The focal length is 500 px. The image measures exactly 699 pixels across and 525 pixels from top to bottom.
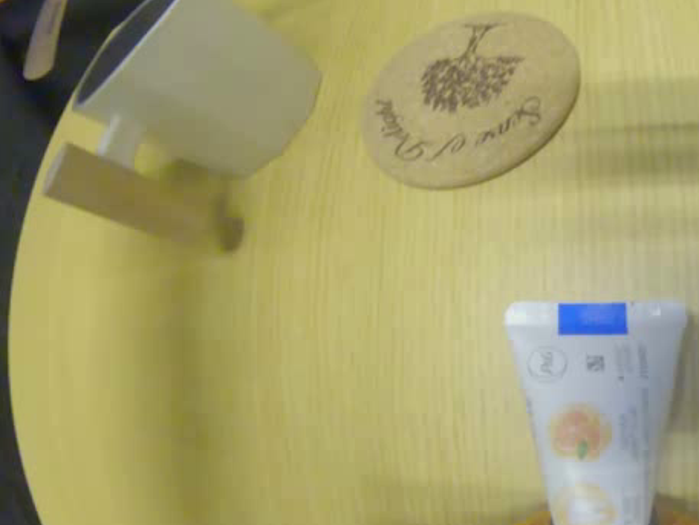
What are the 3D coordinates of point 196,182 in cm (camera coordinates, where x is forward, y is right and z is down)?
(27.8, -9.4, -5.1)

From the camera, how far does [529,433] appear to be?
136mm

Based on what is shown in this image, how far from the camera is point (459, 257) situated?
0.542 feet

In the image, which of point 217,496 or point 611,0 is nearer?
point 611,0

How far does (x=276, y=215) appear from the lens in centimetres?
22.6

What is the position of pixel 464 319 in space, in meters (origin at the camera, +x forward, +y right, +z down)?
(0.158, 0.038, 0.021)

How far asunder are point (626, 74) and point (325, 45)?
0.165 meters

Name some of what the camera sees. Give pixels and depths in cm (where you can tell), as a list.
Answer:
- straight wooden handle (132, 201)
- white cup (196, 95)
- white plastic toothpaste tube (594, 427): 9.1 cm

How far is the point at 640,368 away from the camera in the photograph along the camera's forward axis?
0.087 metres

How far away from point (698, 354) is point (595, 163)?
0.080 m

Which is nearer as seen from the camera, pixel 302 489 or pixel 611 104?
pixel 611 104

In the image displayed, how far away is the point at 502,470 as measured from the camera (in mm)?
138

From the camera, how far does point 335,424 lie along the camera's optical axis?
0.180 meters

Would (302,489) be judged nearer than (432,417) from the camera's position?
No

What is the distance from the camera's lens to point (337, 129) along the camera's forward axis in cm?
22.0

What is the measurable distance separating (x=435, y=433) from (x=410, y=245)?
0.075 metres

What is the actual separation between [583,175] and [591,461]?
0.344 feet

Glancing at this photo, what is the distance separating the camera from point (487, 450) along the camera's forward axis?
143mm
